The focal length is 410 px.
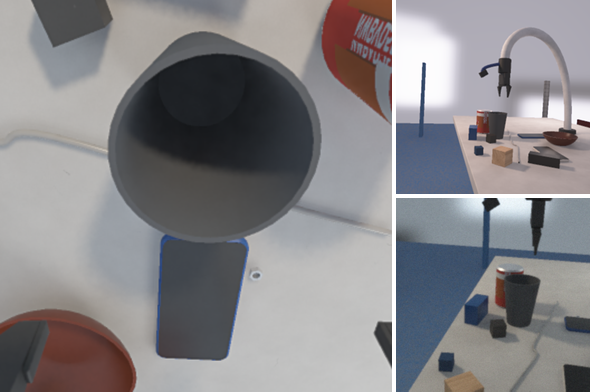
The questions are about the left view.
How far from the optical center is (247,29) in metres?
0.249

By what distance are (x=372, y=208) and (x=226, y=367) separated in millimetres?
209

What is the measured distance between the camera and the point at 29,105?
0.869ft

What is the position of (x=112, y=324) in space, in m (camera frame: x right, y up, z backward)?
(-0.077, -0.118, -0.366)

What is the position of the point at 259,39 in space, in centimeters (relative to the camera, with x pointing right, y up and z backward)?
(3.7, 9.1, -25.2)

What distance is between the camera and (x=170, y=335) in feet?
1.194

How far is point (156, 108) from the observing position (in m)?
0.248

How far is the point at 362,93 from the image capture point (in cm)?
20.6

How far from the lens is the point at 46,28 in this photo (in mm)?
215

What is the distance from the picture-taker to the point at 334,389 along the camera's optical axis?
1.385 ft

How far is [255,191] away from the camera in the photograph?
0.202 metres

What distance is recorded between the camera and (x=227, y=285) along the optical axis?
0.336 m

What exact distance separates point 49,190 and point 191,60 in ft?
0.446

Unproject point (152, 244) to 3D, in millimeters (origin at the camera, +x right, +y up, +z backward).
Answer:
(-35, -38, -323)
